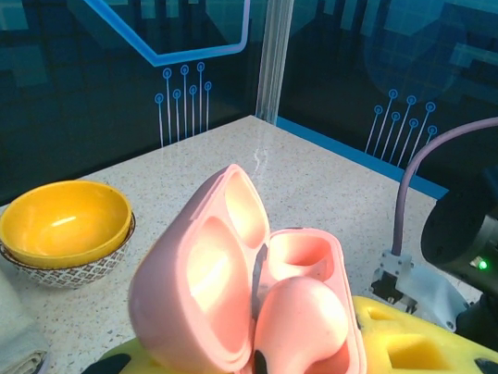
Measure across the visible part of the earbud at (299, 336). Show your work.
Real size ≈ 1.5 cm
Opposite edges: (256, 324), (340, 348)
Apparent size = sqrt((340 - 256)^2 + (348 - 324)^2) = 87 px
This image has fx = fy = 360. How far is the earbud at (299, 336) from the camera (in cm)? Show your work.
Distance = focal length * real size / apparent size = 360 * 1.5 / 87 = 6.2 cm
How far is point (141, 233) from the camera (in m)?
0.45
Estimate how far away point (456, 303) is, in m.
0.29
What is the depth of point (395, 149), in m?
0.72
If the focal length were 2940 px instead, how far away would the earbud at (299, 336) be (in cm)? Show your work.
Distance = focal length * real size / apparent size = 2940 * 1.5 / 87 = 50.7 cm
